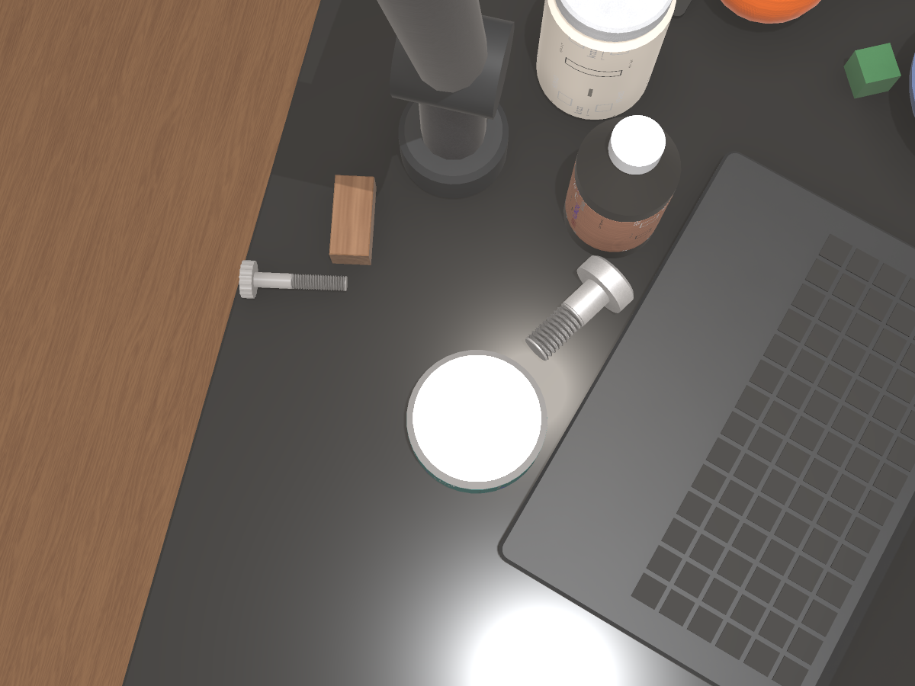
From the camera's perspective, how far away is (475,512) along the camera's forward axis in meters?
0.745

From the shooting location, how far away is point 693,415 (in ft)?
2.447

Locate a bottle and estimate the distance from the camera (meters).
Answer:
(621, 186), 0.681 meters

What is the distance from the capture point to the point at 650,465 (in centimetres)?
73.9

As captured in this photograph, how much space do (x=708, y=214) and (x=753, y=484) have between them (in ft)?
0.571

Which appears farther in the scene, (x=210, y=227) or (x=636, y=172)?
(x=210, y=227)

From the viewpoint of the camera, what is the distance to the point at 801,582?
723 millimetres

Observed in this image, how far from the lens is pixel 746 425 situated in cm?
74.3

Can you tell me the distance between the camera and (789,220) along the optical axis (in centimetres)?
77.2

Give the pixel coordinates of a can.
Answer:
[476,421]

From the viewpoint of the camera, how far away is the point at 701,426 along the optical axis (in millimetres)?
744

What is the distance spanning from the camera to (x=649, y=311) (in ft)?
2.493

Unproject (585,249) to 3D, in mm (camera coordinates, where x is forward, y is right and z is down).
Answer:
(779, 82, -60)

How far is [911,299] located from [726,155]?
148 mm

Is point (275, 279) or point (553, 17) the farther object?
point (275, 279)

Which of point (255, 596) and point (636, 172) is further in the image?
point (255, 596)

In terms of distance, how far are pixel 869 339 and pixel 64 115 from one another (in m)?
1.105

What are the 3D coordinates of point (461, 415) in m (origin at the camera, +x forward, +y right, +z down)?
(0.723, 0.003, 0.044)

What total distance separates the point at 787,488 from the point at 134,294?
3.122 feet
